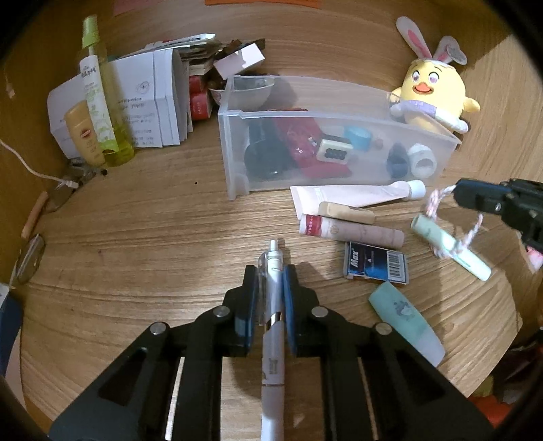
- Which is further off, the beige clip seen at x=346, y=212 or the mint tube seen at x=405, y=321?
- Between the beige clip seen at x=346, y=212 and the mint tube seen at x=405, y=321, the object deeper in the scene is the beige clip.
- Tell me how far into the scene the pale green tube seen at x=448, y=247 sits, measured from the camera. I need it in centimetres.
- The scene depth at the pale green tube seen at x=448, y=247 is 12.6 cm.
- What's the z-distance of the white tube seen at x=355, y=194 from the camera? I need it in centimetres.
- The scene depth at the white tube seen at x=355, y=194 is 17.3 cm.
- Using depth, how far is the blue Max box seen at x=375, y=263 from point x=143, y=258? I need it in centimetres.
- Straight-line distance, the blue Max box seen at x=375, y=263 to point x=143, y=258: 17.0 cm.
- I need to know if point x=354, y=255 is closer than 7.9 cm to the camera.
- no
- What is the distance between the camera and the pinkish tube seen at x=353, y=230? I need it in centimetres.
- The pinkish tube seen at x=353, y=230 lies at roughly 14.1 cm from the camera.
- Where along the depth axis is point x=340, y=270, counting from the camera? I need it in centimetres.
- Looking through the camera, point x=340, y=270 is about 13.5 cm away.
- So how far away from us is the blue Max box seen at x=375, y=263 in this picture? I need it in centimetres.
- The scene depth at the blue Max box seen at x=375, y=263 is 13.0 cm.
